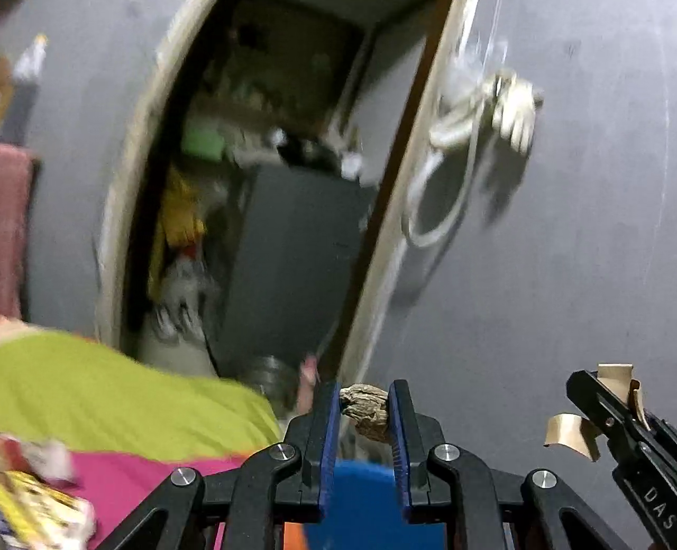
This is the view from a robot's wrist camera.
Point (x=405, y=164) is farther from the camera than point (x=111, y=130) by 0.340 m.
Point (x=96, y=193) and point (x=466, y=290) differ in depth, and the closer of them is point (x=96, y=193).
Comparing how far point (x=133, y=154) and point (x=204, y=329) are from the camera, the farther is point (x=204, y=329).
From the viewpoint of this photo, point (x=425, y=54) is 0.861 m away.
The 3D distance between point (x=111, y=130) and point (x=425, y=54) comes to 0.926 m.
